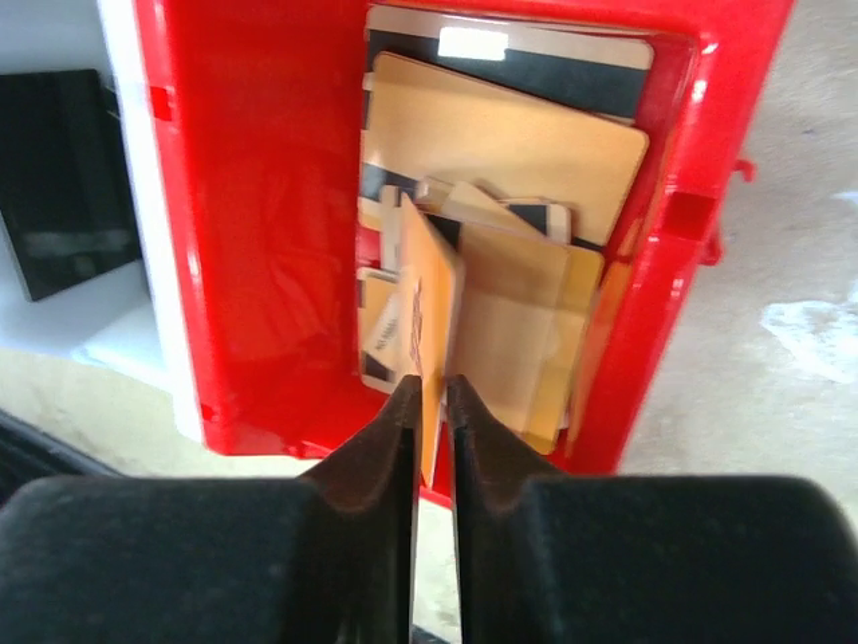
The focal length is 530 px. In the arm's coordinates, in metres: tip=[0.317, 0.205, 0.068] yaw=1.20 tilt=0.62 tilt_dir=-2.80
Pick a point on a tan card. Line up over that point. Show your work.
Tan card: at (448, 126)
Where the gripper would land: (435, 383)
Gap right in the picture ≈ -0.013 m (measured parallel to the ground, though from here the point appears right of the landing spot)
Gap up in the picture ≈ 0.066 m
Picture right, in the arm's axes = (cos(yaw), sin(yaw)) = (cos(1.20), sin(1.20)) = (0.362, 0.932)
Picture up, in the arm's axes = (-sin(yaw), cos(yaw)) = (-0.932, 0.362)
Move = gap right × picture right + gap up × picture up = -0.013 × (0.362, 0.932) + 0.066 × (-0.932, 0.362) = (-0.066, 0.012) m
New position = tip + move = (0.317, 0.205) + (-0.066, 0.012) = (0.251, 0.217) m
Distance to move = √((-0.066)² + 0.012²) = 0.067 m
Lined up before moving (within 0.02 m)? 0.067 ≥ 0.02, so no
